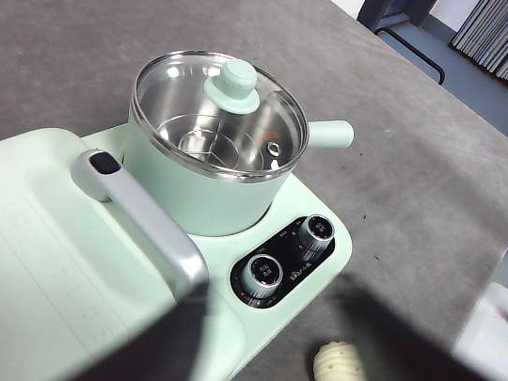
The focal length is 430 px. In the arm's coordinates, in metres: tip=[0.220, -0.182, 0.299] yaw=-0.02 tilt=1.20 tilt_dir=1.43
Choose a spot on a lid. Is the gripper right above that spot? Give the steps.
Lid: pixel (214, 112)
Spot straight below the gripper: below the image
Offset right in the image ≈ -0.024 m
Offset up in the image ≈ 0.251 m
Image right, in the arm's axes = (cos(yaw), sin(yaw)) = (cos(-0.02), sin(-0.02)) = (1.000, -0.020)
Image up, in the arm's axes = (-sin(yaw), cos(yaw)) = (0.020, 1.000)
Move = offset right × image right + offset up × image up = -0.024 × (1.000, -0.020) + 0.251 × (0.020, 1.000) = (-0.019, 0.251) m
New position = tip + move = (0.220, -0.182) + (-0.019, 0.251) = (0.201, 0.069) m
Distance to move = √((-0.019)² + 0.251²) = 0.252 m
Lined up (within 0.02 m)? 0.252 ≥ 0.02, so no
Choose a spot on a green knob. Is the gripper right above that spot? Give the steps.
Green knob: pixel (230, 90)
Spot straight below the gripper: below the image
Offset right in the image ≈ -0.016 m
Offset up in the image ≈ 0.239 m
Image right, in the arm's axes = (cos(yaw), sin(yaw)) = (cos(-0.02), sin(-0.02)) = (1.000, -0.020)
Image up, in the arm's axes = (-sin(yaw), cos(yaw)) = (0.020, 1.000)
Move = offset right × image right + offset up × image up = -0.016 × (1.000, -0.020) + 0.239 × (0.020, 1.000) = (-0.011, 0.239) m
New position = tip + move = (0.220, -0.182) + (-0.011, 0.239) = (0.209, 0.057) m
Distance to move = √((-0.011)² + 0.239²) = 0.239 m
Lined up (within 0.02 m)? 0.239 ≥ 0.02, so no
